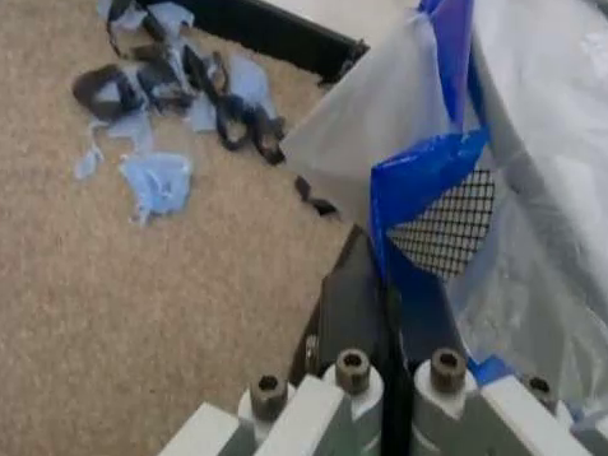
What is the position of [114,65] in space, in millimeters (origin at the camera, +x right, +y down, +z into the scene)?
(-188, -121, 433)

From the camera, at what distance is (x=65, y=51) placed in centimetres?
42.2

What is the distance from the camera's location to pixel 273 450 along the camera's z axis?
0.218 ft

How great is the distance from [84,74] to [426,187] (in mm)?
399

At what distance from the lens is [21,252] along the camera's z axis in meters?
0.33

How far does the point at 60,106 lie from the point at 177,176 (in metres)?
0.11

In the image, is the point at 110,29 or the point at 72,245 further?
the point at 110,29

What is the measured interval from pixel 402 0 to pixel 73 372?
17.51 inches

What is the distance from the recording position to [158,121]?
16.54 inches

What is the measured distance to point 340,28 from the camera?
515 millimetres

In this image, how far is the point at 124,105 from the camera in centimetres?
41.5

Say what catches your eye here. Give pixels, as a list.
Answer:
- black wire-mesh trash bin [449, 220]

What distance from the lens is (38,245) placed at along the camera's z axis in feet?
1.10

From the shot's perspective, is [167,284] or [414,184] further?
[167,284]

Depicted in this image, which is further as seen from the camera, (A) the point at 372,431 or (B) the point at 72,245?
(B) the point at 72,245

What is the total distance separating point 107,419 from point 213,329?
0.09 m

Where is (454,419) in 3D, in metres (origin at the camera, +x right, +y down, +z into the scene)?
(0.029, 0.028, 0.076)

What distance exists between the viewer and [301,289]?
396mm
